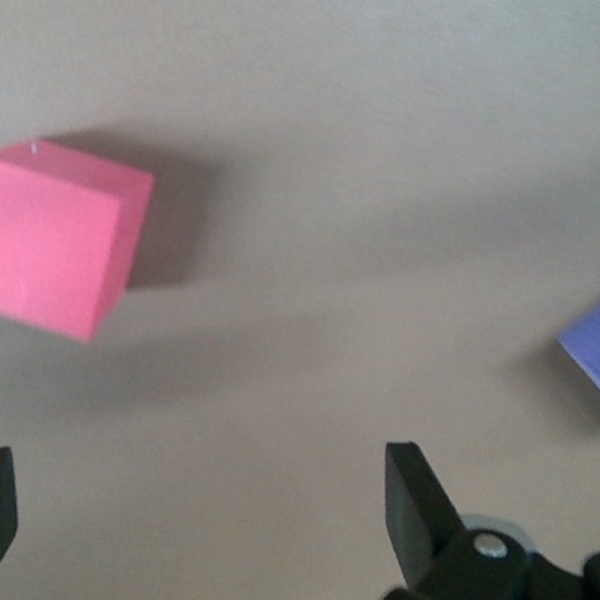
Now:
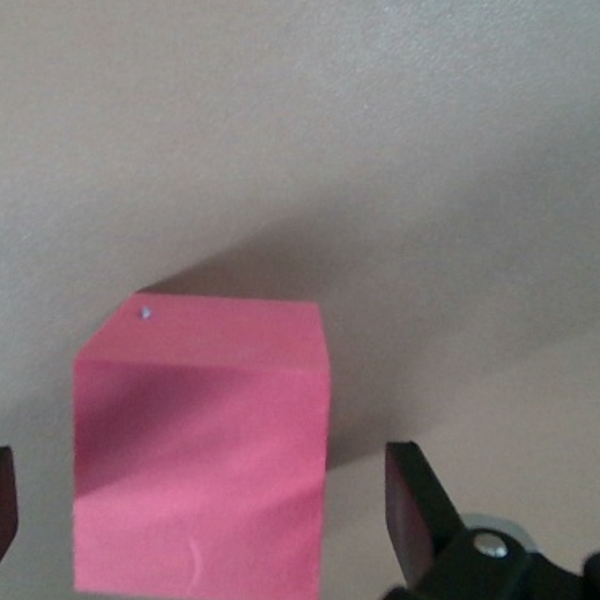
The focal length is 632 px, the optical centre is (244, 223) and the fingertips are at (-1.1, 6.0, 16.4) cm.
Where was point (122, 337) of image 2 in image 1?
[11, 156]
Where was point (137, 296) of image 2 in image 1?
[34, 140]
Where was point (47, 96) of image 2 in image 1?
out of view
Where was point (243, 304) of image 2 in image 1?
[103, 161]
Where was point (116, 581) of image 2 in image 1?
out of view
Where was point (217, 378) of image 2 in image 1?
[63, 190]
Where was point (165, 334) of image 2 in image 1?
[41, 161]
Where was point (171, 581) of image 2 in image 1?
[5, 300]
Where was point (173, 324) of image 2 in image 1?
[49, 158]
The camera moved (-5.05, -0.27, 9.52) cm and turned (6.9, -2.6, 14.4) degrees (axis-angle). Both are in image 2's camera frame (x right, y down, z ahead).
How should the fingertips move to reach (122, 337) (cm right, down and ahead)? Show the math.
Same point in image 1: (11, 156)
Lens distortion: small
Corrected for the turn = (11, 156) rotated by (-6.9, 2.6, -14.4) degrees = (43, 287)
Parallax in x = 43 − 122 = -79 px
Pixels from centre = 43 − 244 = -201 px
Depth = (focal length × move right − pixels from centre × move ahead) / parallax = (632 × (-5.05) − (-201) × 9.52) / (-79) = (-3191.6 − (-1913.52)) / (-79) = -1278.08 / (-79) = 16.2 cm
Right of the camera = (x − centre x) × depth / focal length = (122 − 244) × 16.2 / 632 = -3.1 cm
Down from the camera = (y − centre y) × depth / focal length = (337 − 223) × 16.2 / 632 = 2.9 cm
From the fingertips = (right, down, depth) − fingertips = (-3.1, 2.9, 16.2) − (-1.1, 6.0, 16.4) = (-2.0, -3.1, -0.2) cm
Between the fingers? no
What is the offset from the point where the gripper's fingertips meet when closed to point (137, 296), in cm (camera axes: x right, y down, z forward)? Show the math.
Same point in image 1: (34, 140)
Lens distortion: small
Corrected for the turn = (34, 140) rotated by (-6.9, 2.6, -14.4) degrees = (62, 267)
Parallax in x = 62 − 137 = -75 px
Pixels from centre = 62 − 244 = -182 px
Depth = (focal length × move right − pixels from centre × move ahead) / parallax = (632 × (-5.05) − (-182) × 9.52) / (-75) = (-3191.6 − (-1732.64)) / (-75) = -1458.96 / (-75) = 19.5 cm
Right of the camera = (x − centre x) × depth / focal length = (137 − 244) × 19.5 / 632 = -3.3 cm
Down from the camera = (y − centre y) × depth / focal length = (296 − 223) × 19.5 / 632 = 2.3 cm
From the fingertips = (right, down, depth) − fingertips = (-3.3, 2.3, 19.5) − (-1.1, 6.0, 16.4) = (-2.2, -3.7, 3.1) cm
Between the fingers? no
